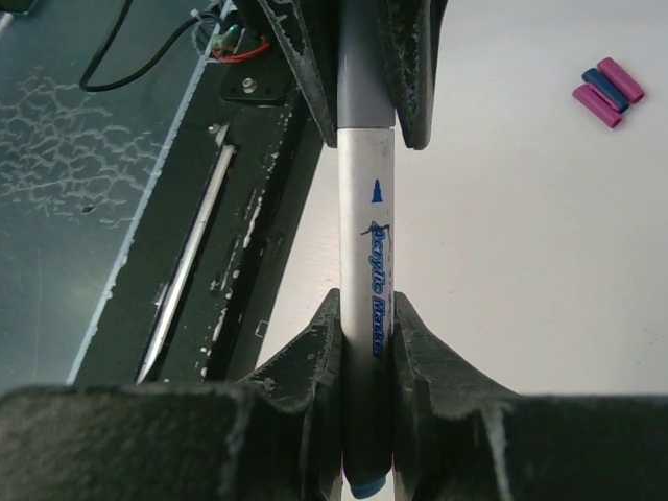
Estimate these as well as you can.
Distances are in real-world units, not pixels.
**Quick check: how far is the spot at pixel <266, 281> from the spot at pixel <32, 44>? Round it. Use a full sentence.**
From the spot at pixel <266, 281> to the spot at pixel <32, 44> it is 48cm.

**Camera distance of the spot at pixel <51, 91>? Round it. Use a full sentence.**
From the lens, the spot at pixel <51, 91> is about 55cm away.

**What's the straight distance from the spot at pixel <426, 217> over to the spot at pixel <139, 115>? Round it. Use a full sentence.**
The estimated distance from the spot at pixel <139, 115> to the spot at pixel <426, 217> is 33cm.

